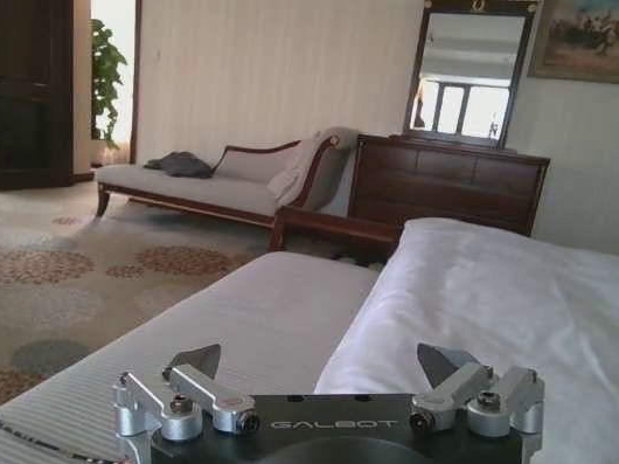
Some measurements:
Relative to the camera, is the spot at (227, 320) nearer than the spot at (4, 237)?
Yes
I need to know if the spot at (524, 344) is closer than 0.5 m to the camera.
No
How far does the camera sit from the spot at (22, 54)? Give it in m.
3.81 m
how far away is the spot at (569, 188) from the camera in this shot
Give it in m.
3.15 m
depth from camera for the spot at (7, 111)
Give it in m.
3.78 m
Tell me the distance from the camera to the spot at (454, 233). Give it in m.
1.39 m
How much is the distance from the spot at (7, 111) to the spot at (454, 233)? Give it in m.
3.93 m
Please give distance of the spot at (569, 188) from the spot at (227, 320). Give it in m.
2.92 m
